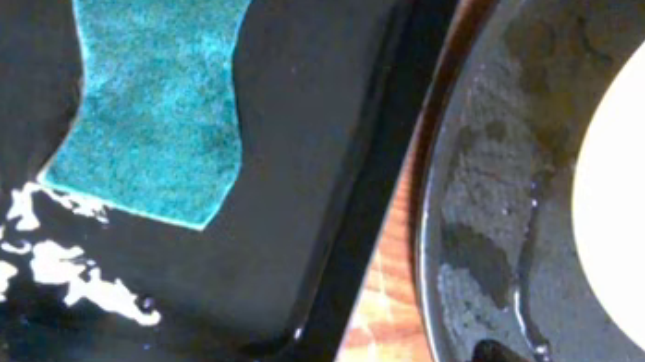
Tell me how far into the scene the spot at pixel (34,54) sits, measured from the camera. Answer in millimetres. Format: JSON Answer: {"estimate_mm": 220}
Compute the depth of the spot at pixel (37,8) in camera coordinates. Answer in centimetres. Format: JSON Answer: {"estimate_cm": 21.7}
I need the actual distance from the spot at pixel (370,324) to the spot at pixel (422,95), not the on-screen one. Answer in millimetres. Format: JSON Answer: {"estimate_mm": 117}
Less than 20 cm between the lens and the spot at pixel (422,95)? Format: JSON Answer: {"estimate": false}
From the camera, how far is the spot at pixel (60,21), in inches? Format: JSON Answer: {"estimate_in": 8.7}
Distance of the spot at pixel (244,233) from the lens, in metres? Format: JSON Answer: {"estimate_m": 0.265}
